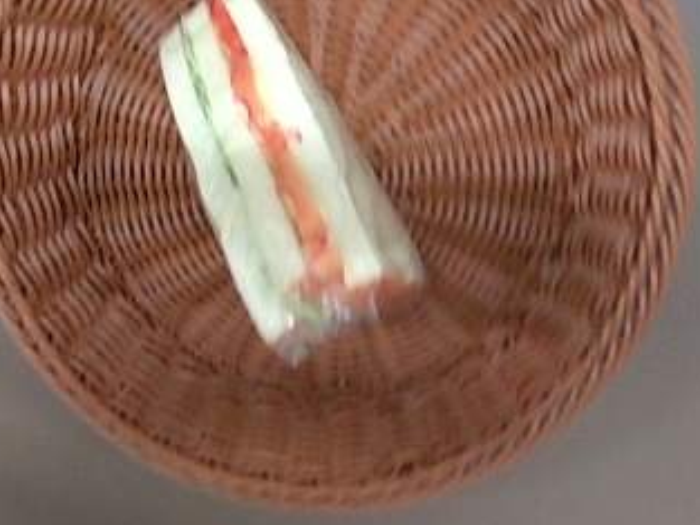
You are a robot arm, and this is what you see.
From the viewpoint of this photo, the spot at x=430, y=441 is 38.9 cm away.
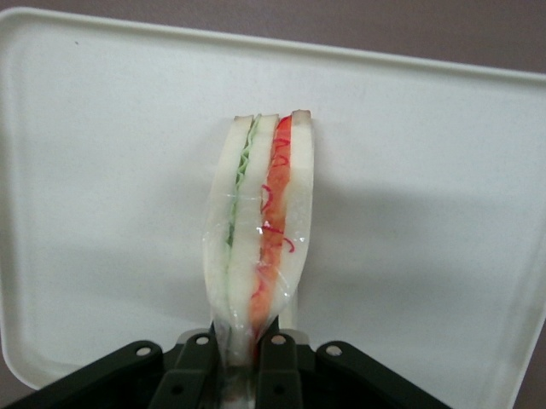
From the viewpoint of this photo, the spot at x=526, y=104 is 20.0 cm away.
